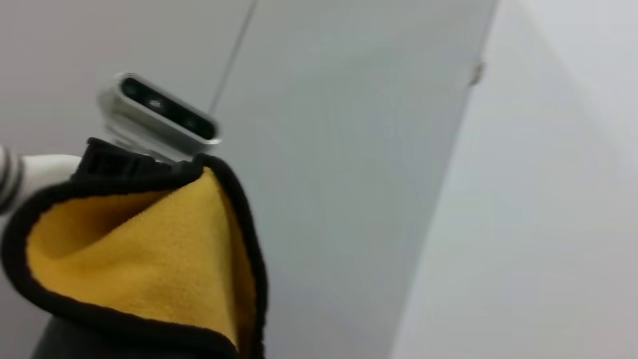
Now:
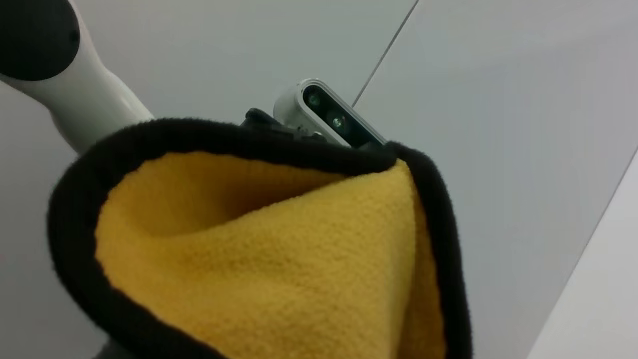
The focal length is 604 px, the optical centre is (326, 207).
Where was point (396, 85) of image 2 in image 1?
[240, 101]
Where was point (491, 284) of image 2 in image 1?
[354, 264]
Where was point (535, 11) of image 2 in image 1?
[351, 20]
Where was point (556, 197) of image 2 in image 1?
[396, 179]
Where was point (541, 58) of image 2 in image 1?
[363, 60]
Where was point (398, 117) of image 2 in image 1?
[247, 130]
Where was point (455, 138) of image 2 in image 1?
[301, 141]
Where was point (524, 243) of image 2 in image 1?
[376, 223]
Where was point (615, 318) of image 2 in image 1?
[458, 273]
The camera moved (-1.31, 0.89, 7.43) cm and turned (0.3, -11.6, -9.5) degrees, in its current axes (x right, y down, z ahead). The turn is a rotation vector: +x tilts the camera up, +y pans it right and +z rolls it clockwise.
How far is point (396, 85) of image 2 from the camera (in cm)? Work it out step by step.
Match in image 1: (240, 101)
Lens distortion: small
Corrected for the turn = (240, 101) rotated by (-0.3, 11.6, 9.5) degrees = (381, 102)
Shift in y = 102 − 85 = 17 px
Pixels from centre = 102 − 207 = -105 px
Depth = (focal length × move down − pixels from centre × move ahead) ÷ shift = (604 × 0.89 − (-105) × 7.43) ÷ 17 = (537.56 − (-780.15)) ÷ 17 = 1317.71 ÷ 17 = 77.5 cm
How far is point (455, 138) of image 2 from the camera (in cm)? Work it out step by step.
Match in image 1: (301, 141)
Lens distortion: small
Corrected for the turn = (301, 141) rotated by (-0.3, 11.6, 9.5) degrees = (435, 150)
Shift in x = 435 − 455 = -20 px
Pixels from centre = 435 − 326 = 109 px
Depth = (focal length × move right − pixels from centre × move ahead) ÷ shift = (604 × (-1.31) − 109 × 7.43) ÷ (-20) = (-791.24 − 809.87) ÷ (-20) = -1601.11 ÷ (-20) = 80.1 cm
